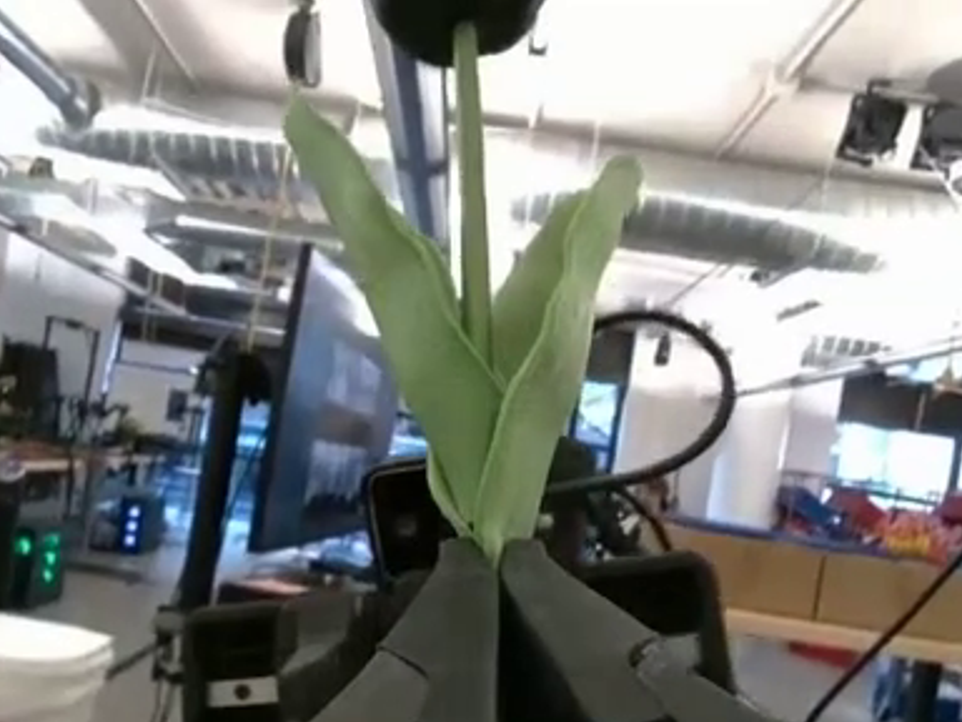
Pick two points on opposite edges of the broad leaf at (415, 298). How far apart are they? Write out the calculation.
True size ≈ 1.3 cm
Endpoints: (374, 316), (452, 283)
Apparent size = √((452 − 374)² + (316 − 283)²) = 85 px
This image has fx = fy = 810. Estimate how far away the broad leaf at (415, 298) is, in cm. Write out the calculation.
Depth = focal length × true size / apparent size = 810 × 1.3 / 85 = 12.4 cm
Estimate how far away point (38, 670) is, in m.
2.02
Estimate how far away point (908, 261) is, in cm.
419.5
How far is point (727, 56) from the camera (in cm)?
343.3
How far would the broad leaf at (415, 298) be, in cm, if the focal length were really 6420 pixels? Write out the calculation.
Depth = focal length × true size / apparent size = 6420 × 1.3 / 85 = 98.2 cm
